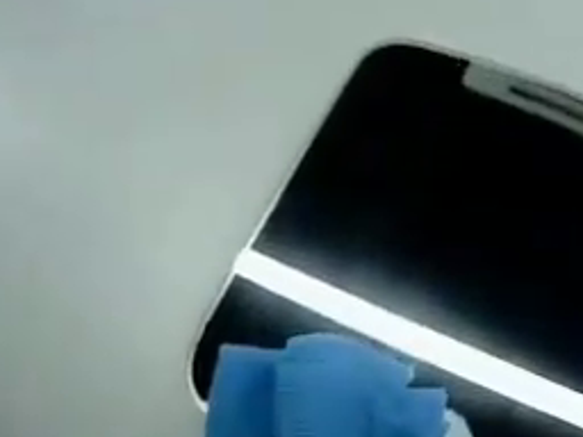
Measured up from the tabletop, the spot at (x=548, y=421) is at 0 millimetres.
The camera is 142 millimetres above the tabletop.
